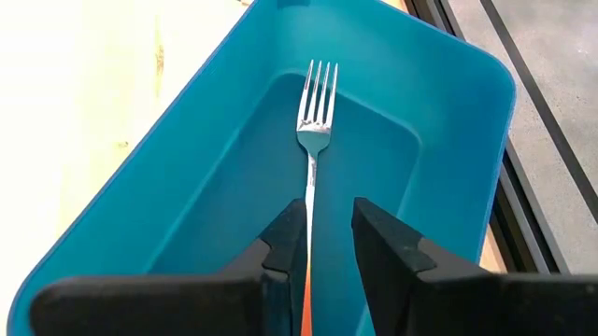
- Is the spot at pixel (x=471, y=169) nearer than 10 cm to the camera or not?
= No
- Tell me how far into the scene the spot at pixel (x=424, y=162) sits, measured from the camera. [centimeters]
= 19.2
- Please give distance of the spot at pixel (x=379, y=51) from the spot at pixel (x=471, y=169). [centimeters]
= 8.0
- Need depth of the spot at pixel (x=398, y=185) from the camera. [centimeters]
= 18.7
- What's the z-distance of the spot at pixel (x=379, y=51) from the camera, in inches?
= 6.7
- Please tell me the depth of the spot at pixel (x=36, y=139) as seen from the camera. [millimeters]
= 164
